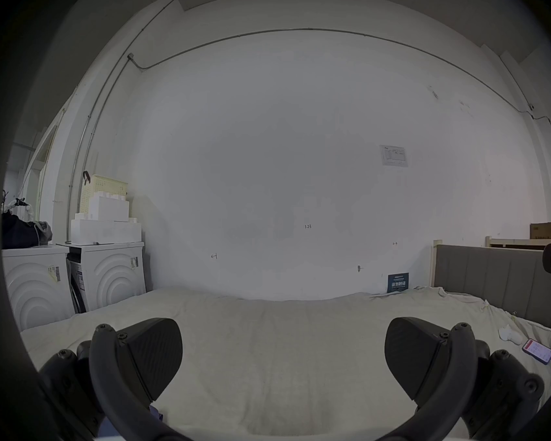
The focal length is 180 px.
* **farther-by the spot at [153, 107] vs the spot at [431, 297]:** 27 in
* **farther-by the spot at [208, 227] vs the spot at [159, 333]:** 46 in
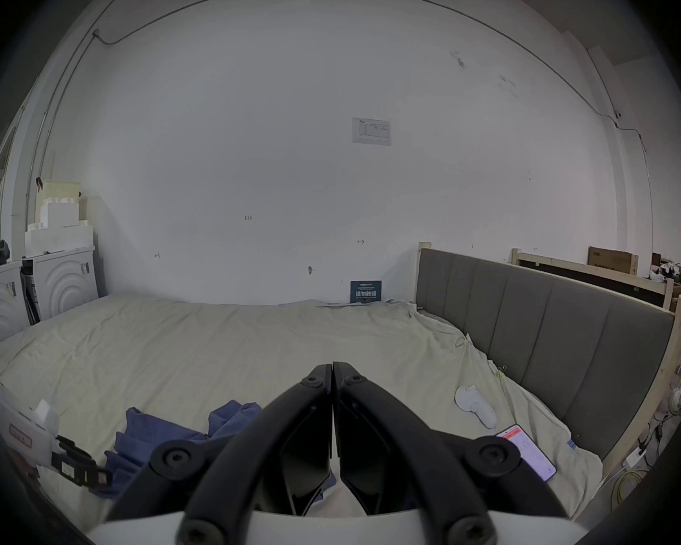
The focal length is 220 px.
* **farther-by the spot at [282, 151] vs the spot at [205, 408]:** 27 in
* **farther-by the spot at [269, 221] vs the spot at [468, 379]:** 25 in
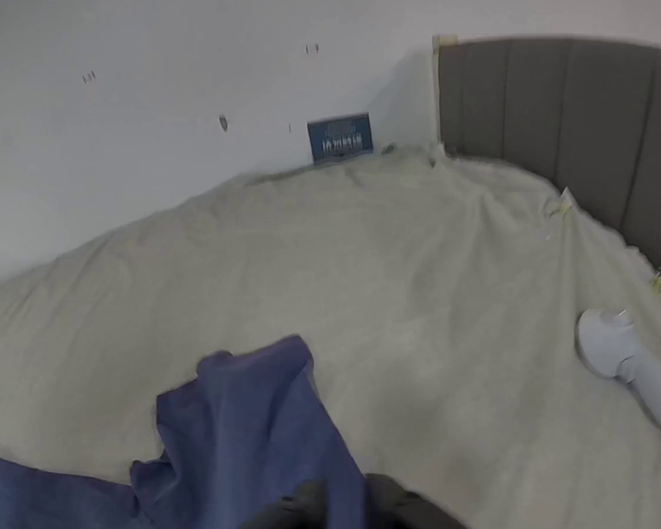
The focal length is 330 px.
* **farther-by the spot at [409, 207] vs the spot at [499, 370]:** 11 in
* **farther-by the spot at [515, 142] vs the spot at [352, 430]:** 12 in
